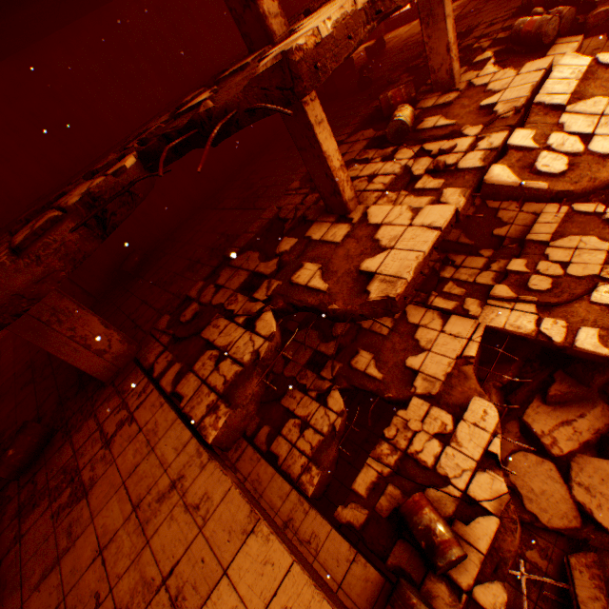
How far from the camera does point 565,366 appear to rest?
22.5ft

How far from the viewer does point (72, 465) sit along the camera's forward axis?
5.21 meters

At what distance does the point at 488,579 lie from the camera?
4332mm

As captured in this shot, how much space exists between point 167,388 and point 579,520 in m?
8.36

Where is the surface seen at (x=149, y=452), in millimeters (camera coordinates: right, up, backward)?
(-2323, -2223, -4574)

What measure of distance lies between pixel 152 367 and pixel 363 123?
8982 mm

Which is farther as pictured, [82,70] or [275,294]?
[82,70]

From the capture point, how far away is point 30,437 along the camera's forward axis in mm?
5715

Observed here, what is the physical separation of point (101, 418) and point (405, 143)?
8.79m

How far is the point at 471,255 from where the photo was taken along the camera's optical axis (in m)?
8.58

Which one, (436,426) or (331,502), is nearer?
(436,426)

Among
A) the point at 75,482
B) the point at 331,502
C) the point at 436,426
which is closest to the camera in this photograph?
the point at 75,482

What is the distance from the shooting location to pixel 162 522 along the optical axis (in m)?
3.72

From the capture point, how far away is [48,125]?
27.8ft

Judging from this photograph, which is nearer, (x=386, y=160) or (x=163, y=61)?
(x=386, y=160)

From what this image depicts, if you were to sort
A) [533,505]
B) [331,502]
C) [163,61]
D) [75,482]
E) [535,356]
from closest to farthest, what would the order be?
[75,482], [533,505], [535,356], [331,502], [163,61]

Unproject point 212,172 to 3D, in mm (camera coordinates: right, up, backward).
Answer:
(-3574, 5130, -11852)

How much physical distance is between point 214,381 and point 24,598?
3502 millimetres

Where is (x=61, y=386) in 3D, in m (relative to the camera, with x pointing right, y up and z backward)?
(-5.86, -1.98, -7.34)

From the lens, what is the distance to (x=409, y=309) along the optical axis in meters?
7.87

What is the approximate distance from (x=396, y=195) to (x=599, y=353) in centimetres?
462

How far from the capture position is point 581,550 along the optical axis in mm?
5781

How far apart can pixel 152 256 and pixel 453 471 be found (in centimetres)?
1045
